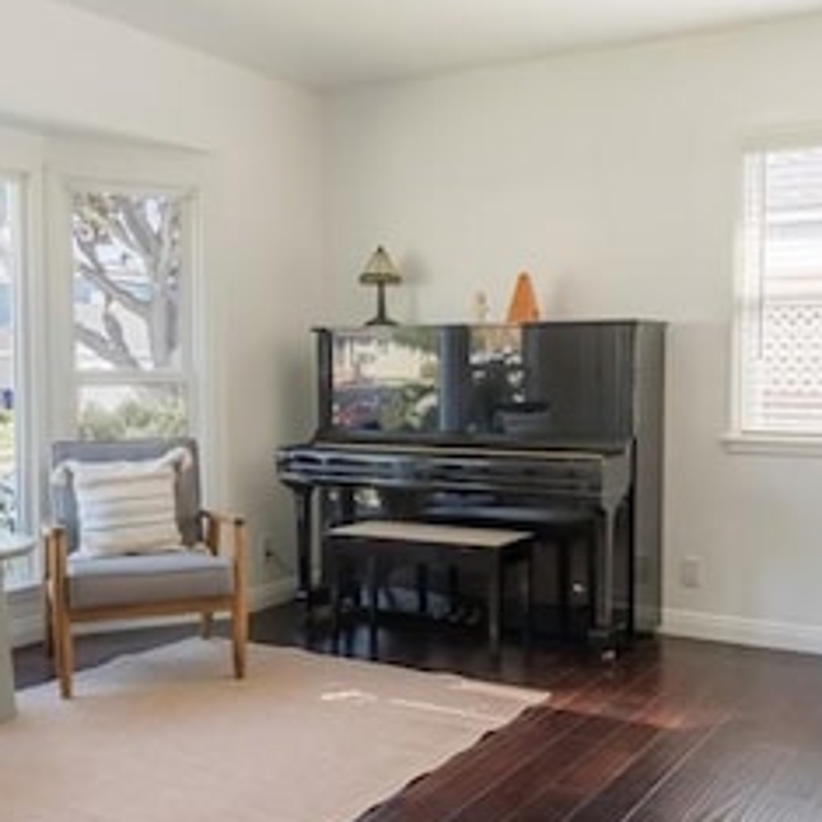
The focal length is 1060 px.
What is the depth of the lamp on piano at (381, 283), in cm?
510.5
